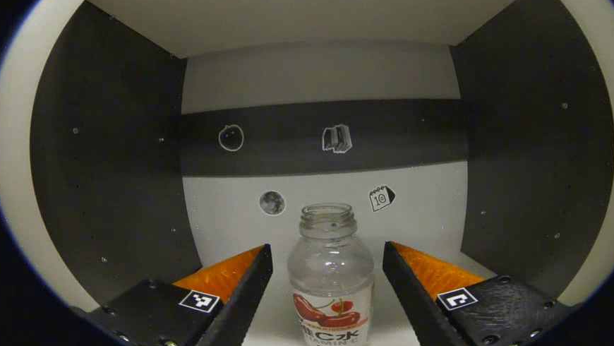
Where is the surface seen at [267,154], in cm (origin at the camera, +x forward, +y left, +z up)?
(35.3, 6.3, 3.2)

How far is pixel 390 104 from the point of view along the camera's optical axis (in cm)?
33.7

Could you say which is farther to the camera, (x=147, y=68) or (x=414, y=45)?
(x=414, y=45)

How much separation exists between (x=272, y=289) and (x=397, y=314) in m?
0.27

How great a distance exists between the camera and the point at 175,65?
0.31 metres

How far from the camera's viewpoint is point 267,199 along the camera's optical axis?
14.26 inches

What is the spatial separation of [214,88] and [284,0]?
20.6cm

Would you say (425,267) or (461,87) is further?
(461,87)

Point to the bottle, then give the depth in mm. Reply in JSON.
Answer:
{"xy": [332, 282], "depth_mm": 129}

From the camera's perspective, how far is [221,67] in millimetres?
339

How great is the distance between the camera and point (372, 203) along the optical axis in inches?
14.07

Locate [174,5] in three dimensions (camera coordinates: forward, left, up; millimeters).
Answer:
(167, 176, 221)

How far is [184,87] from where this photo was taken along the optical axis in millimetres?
346

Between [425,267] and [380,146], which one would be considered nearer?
[425,267]

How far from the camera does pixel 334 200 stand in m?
0.36

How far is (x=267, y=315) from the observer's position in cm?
39.4

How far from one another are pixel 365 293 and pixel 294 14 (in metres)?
0.35

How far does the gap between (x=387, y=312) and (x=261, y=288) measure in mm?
402

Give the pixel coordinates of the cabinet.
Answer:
(109, 137)
